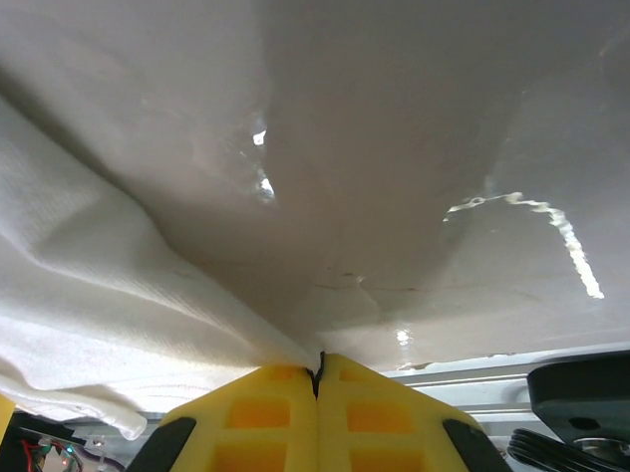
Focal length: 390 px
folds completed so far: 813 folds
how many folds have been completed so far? 813 folds
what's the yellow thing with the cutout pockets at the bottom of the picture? it looks like the pair of fingers on the gripper.
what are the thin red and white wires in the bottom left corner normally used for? wires like those normally carry power or signals between electronic parts.
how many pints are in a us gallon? there are 8 pints in a us gallon.
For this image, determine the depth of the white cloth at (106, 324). 9.7 cm
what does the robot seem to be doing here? it seems to be handling a piece of fabric on a flat surface with its gripper.
